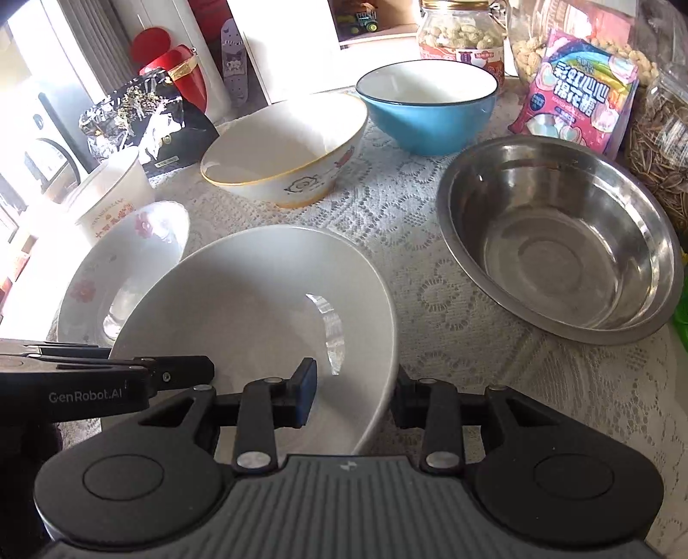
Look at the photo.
Looking through the camera, point [162, 327] is about 16cm away.
From the viewpoint of this photo, point [348, 84] is 142cm away.
Looking through the camera, point [327, 295] is about 17cm away.
In this image, the depth of point [402, 170] is roughly 29cm.
The estimated depth of point [254, 303] from the camera is 18cm.
Out of point [434, 428] and point [521, 113], the one further from the camera is point [521, 113].
